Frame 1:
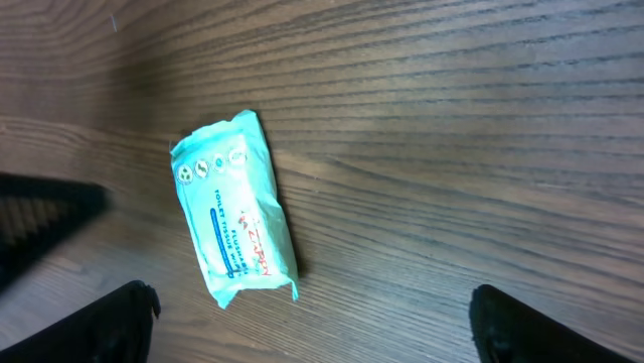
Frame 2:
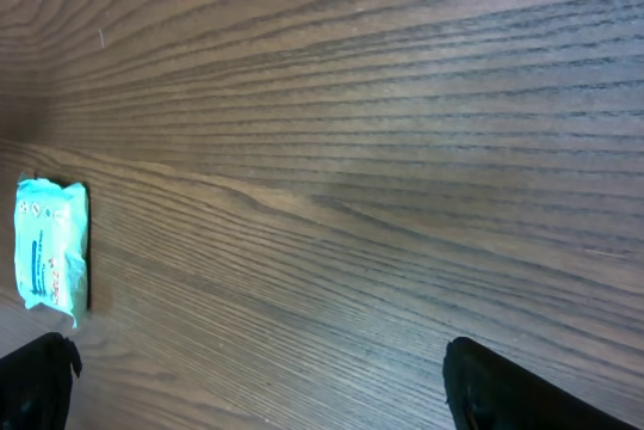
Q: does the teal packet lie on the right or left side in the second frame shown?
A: left
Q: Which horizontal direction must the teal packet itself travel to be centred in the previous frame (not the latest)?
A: right
